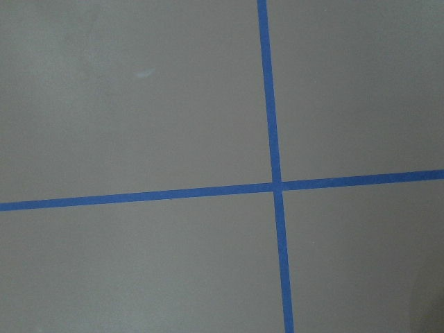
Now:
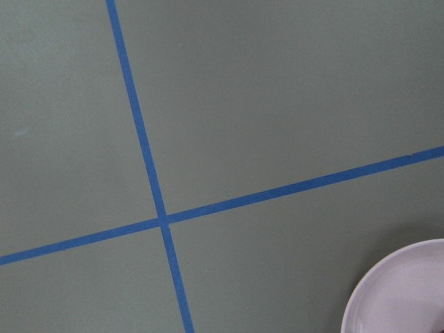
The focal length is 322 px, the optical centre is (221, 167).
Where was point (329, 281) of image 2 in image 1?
[436, 272]
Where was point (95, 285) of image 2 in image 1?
[197, 238]
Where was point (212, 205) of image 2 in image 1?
[331, 179]
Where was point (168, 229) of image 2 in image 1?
[281, 195]
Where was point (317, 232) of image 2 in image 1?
[434, 222]
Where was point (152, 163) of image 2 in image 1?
[275, 127]
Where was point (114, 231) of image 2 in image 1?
[225, 188]
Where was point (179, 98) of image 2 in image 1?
[315, 66]
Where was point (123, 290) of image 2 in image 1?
[224, 247]
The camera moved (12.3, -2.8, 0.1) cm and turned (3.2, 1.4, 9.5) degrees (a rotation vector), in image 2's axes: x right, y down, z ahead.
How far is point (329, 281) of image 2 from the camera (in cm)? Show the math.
In image 1: (436, 272)
Lens distortion: small
With the camera's turn undone = (436, 272) rotated by (-3.2, -1.4, -9.5) degrees = (444, 254)
Parallax in x = 444 - 329 = 115 px
Pixels from centre = 444 - 221 = 223 px
Depth = (focal length * move right - pixels from centre * move ahead) / parallax = (322 * 12.3 - 223 * 0.1) / 115 = (3960.6 - 22.3) / 115 = 3938.3 / 115 = 34.2 cm
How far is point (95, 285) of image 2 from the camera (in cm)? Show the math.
In image 1: (197, 238)
Lens distortion: small
With the camera's turn undone = (197, 238) rotated by (-3.2, -1.4, -9.5) degrees = (202, 261)
Parallax in x = 202 - 95 = 107 px
Pixels from centre = 202 - 221 = -19 px
Depth = (focal length * move right - pixels from centre * move ahead) / parallax = (322 * 12.3 - (-19) * 0.1) / 107 = (3960.6 - (-1.9)) / 107 = 3962.5 / 107 = 37.0 cm
